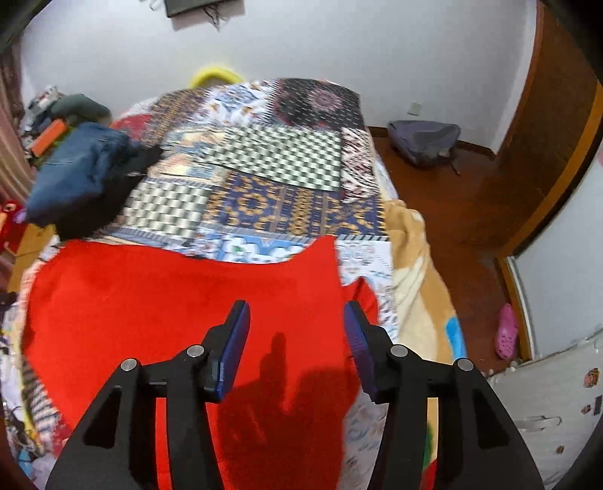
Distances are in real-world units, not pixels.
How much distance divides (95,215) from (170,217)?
0.574 ft

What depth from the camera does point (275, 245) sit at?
32.5cm

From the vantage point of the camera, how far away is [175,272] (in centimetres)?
25.5

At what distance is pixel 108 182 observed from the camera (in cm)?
28.3

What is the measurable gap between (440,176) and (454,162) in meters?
0.29

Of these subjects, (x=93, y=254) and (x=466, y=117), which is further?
(x=466, y=117)

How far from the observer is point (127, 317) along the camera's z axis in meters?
0.22

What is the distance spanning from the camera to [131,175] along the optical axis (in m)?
0.33

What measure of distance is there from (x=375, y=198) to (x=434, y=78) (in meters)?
1.37

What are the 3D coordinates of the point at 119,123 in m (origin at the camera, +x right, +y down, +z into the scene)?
(-0.533, -0.389, 0.479)

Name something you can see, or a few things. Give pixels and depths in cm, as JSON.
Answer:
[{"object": "bag", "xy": [424, 141], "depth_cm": 104.7}, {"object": "patchwork bedspread", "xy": [271, 196], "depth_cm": 37.1}, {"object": "floor", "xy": [464, 211], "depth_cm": 107.0}]

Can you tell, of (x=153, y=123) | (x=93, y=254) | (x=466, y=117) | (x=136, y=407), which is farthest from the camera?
(x=466, y=117)

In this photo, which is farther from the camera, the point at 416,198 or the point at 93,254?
the point at 416,198

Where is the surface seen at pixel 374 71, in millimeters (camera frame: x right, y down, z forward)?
(458, -1017, 969)

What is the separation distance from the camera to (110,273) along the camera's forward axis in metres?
0.25

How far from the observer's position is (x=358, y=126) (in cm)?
52.4

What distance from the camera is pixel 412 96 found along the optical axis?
3.492 ft

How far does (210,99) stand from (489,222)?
1536mm
